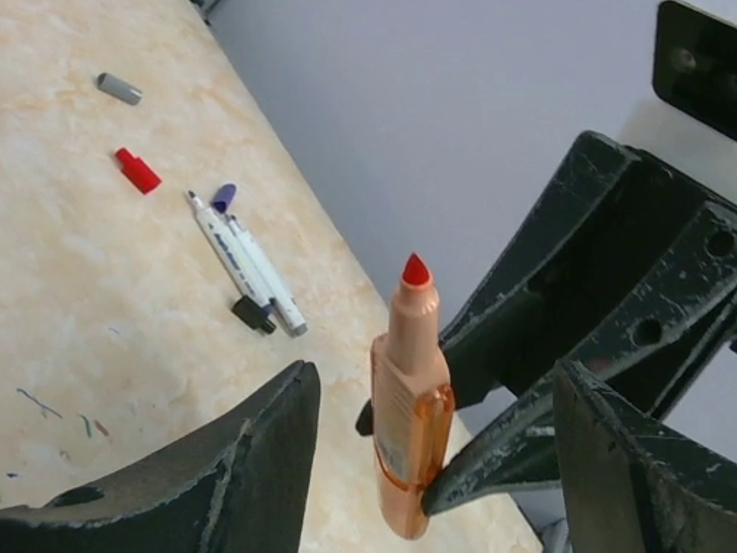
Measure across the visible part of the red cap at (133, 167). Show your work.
True size ≈ 3.5 cm
Opposite edges: (117, 151), (153, 187)
Size in pixels = √((153 − 117)² + (187 − 151)²) = 51 px
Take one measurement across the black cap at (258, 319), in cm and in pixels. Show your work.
True size ≈ 3.5 cm
Opposite edges: (236, 301), (273, 332)
Size in pixels = √((273 − 236)² + (332 − 301)²) = 48 px
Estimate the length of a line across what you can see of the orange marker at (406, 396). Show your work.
True size ≈ 2.1 cm
Opposite edges: (371, 397), (452, 395)
Size in pixels = √((452 − 371)² + (397 − 395)²) = 81 px
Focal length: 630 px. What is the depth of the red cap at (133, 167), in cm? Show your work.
Distance = focal length × true size / size in pixels = 630 × 3.5 / 51 = 43.2 cm
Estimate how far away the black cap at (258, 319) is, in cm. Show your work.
Distance = focal length × true size / size in pixels = 630 × 3.5 / 48 = 45.9 cm
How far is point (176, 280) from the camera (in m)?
0.43
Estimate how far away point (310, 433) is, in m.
0.14
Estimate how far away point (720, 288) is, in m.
0.18
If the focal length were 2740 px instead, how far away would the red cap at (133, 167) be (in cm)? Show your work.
Distance = focal length × true size / size in pixels = 2740 × 3.5 / 51 = 188.0 cm
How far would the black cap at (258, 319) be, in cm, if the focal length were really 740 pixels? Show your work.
Distance = focal length × true size / size in pixels = 740 × 3.5 / 48 = 54.0 cm
